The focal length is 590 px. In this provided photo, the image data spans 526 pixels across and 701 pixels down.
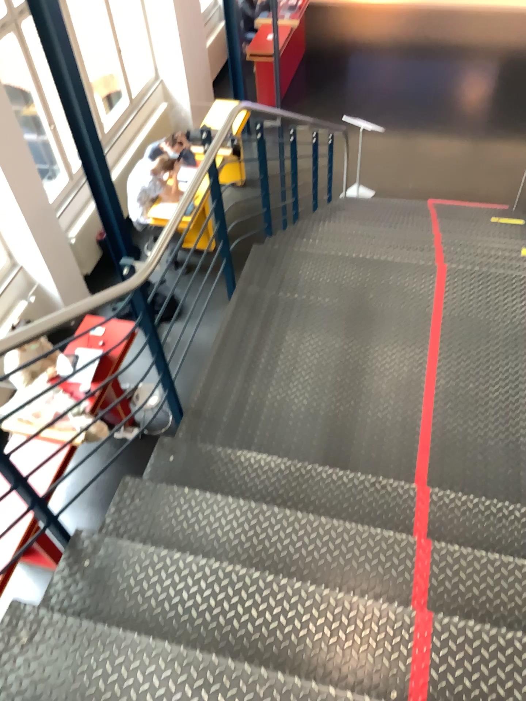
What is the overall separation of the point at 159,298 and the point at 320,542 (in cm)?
117

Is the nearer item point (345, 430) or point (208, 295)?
point (345, 430)

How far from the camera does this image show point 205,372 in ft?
9.84

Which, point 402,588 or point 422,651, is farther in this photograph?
point 402,588

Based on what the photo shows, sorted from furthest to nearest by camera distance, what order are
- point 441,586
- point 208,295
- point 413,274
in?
point 413,274 > point 208,295 > point 441,586

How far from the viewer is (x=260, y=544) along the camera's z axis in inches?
80.3

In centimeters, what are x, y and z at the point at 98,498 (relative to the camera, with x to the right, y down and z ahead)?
(-61, 58, 219)

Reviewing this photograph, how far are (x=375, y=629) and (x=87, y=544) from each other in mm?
953

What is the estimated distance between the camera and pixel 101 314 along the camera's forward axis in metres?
2.16

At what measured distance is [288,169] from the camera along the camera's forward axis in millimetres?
4297

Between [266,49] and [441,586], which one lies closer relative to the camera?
[441,586]

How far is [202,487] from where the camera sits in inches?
91.4

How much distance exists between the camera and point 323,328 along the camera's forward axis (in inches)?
124

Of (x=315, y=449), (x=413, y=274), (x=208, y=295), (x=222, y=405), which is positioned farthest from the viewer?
(x=413, y=274)

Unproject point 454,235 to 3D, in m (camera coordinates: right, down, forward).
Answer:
(1.41, -0.79, 4.28)

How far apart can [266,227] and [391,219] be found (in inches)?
41.0

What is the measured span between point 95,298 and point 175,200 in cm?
70

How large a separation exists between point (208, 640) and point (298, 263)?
2.30 m

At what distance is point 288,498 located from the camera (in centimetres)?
231

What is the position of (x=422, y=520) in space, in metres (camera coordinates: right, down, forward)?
(0.48, 0.53, 1.76)

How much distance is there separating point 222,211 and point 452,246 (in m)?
1.73

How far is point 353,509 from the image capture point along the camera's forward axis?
7.50ft

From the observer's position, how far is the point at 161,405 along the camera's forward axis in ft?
8.58
